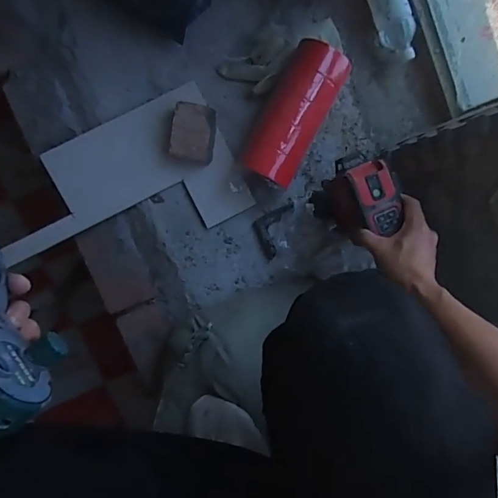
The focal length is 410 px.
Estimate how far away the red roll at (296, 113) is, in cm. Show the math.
Edge pixels: (330, 45), (260, 176)
Real size ≈ 26.0 cm
Size in pixels = √((330 - 260)² + (176 - 45)²) = 149 px
Distance from the camera = focal length · real size / size in pixels = 410 · 26.0 / 149 = 71.5 cm
